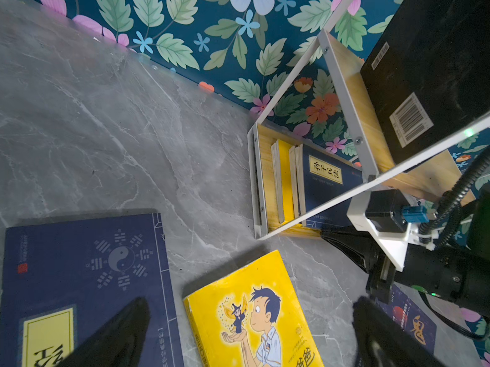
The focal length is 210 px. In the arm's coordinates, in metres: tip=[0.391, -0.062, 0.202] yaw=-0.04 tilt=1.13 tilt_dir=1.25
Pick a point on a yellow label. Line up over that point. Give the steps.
Yellow label: pixel (48, 331)
Where the gripper would land: (163, 327)
Offset right in the image ≈ -0.092 m
Offset up in the image ≈ -0.005 m
Image right, in the arm's axes = (cos(yaw), sin(yaw)) = (cos(-0.04), sin(-0.04)) = (0.999, -0.040)
Image up, in the arm's axes = (-sin(yaw), cos(yaw)) = (0.040, 0.999)
Move = offset right × image right + offset up × image up = -0.092 × (0.999, -0.040) + (-0.005) × (0.040, 0.999) = (-0.092, -0.001) m
Target = tip + move = (0.391, -0.062) + (-0.092, -0.001) = (0.299, -0.063) m
Length of the move = √((-0.092)² + (-0.001)²) = 0.092 m
Lined up already (within 0.02 m)? 0.092 ≥ 0.02, so no
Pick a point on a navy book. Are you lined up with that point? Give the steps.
Navy book: pixel (80, 267)
Where the gripper would land: (163, 327)
Offset right in the image ≈ -0.089 m
Offset up in the image ≈ 0.044 m
Image right, in the arm's axes = (cos(yaw), sin(yaw)) = (cos(-0.04), sin(-0.04)) = (0.999, -0.040)
Image up, in the arm's axes = (-sin(yaw), cos(yaw)) = (0.040, 0.999)
Move = offset right × image right + offset up × image up = -0.089 × (0.999, -0.040) + 0.044 × (0.040, 0.999) = (-0.087, 0.048) m
Target = tip + move = (0.391, -0.062) + (-0.087, 0.048) = (0.304, -0.014) m
Length of the move = √((-0.087)² + 0.048²) = 0.099 m
Lined up (within 0.02 m)? 0.099 ≥ 0.02, so no
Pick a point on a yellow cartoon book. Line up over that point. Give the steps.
Yellow cartoon book: pixel (253, 336)
Where the gripper would land: (163, 327)
Offset right in the image ≈ 0.108 m
Offset up in the image ≈ -0.009 m
Image right, in the arm's axes = (cos(yaw), sin(yaw)) = (cos(-0.04), sin(-0.04)) = (0.999, -0.040)
Image up, in the arm's axes = (-sin(yaw), cos(yaw)) = (0.040, 0.999)
Move = offset right × image right + offset up × image up = 0.108 × (0.999, -0.040) + (-0.009) × (0.040, 0.999) = (0.108, -0.013) m
Target = tip + move = (0.391, -0.062) + (0.108, -0.013) = (0.499, -0.075) m
Length of the move = √(0.108² + (-0.013)²) = 0.109 m
Lined up already (within 0.02 m)? 0.109 ≥ 0.02, so no
